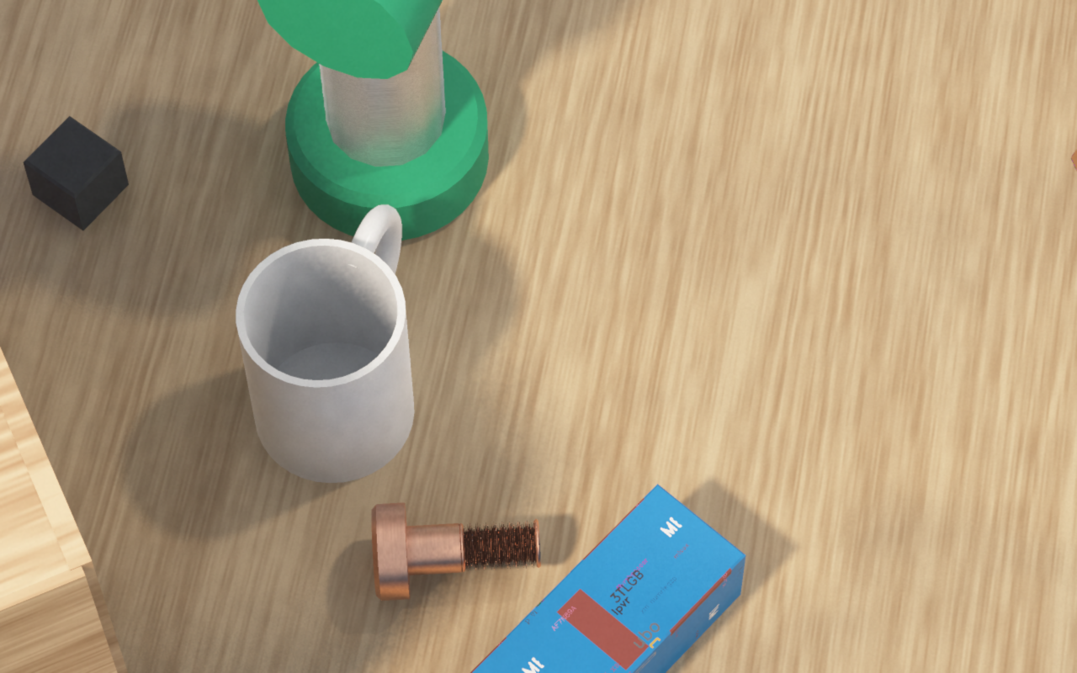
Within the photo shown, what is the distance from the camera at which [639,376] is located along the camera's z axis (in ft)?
4.137

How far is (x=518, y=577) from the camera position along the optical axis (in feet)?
3.997

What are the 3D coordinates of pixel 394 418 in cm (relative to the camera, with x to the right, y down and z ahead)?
(-5.7, 3.3, 121.8)

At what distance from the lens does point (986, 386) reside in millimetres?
1258

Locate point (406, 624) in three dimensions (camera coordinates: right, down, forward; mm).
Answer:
(-52, 113, 1209)

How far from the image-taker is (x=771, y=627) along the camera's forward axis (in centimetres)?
120.8

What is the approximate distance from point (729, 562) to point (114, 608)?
24.4cm

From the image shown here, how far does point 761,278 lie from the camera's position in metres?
1.283

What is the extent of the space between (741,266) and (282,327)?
0.196 metres

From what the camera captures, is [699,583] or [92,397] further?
[92,397]

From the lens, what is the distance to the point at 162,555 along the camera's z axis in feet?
4.014

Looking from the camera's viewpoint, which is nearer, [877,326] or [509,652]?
[509,652]

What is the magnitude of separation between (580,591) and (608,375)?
121mm

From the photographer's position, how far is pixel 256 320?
120.9 cm

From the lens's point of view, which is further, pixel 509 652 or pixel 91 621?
pixel 509 652

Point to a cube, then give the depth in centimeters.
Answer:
(76,173), 127.5 centimeters

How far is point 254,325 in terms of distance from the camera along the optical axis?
3.965 ft

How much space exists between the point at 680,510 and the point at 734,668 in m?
0.067
